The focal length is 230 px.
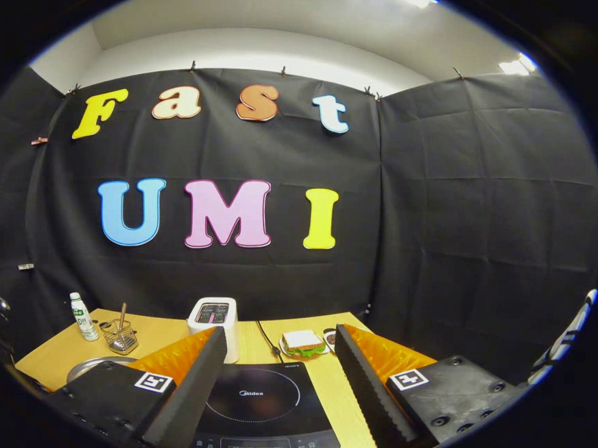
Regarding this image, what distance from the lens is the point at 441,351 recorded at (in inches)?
27.04

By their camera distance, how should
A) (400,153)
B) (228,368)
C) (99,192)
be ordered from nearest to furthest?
(228,368)
(99,192)
(400,153)

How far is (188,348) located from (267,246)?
82.4 cm

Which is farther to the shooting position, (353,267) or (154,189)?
(353,267)

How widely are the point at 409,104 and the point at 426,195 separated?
2.058 ft

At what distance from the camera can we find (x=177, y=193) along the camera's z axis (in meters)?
0.786

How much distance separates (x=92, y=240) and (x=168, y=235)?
39.4 centimetres

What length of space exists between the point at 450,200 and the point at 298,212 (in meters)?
0.694

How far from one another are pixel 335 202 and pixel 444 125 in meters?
0.733

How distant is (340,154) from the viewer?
3.453 feet

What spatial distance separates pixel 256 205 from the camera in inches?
35.49

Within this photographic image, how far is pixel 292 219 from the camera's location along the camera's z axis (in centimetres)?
95.7

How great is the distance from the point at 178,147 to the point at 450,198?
3.897ft

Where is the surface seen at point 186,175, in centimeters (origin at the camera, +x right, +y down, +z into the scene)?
(-45.6, -23.3, 79.5)

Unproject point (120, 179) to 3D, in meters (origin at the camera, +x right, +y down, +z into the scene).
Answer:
(-0.736, -0.220, 0.676)

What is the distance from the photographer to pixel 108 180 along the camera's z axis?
0.649m

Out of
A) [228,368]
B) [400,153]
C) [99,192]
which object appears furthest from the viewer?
[400,153]

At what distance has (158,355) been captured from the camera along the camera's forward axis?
82 mm

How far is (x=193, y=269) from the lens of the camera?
81.7cm

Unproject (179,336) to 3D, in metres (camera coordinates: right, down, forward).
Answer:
(-0.413, 0.452, 0.594)

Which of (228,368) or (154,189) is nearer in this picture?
(228,368)

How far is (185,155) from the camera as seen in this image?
78.8cm

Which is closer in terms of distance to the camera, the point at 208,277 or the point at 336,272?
the point at 208,277
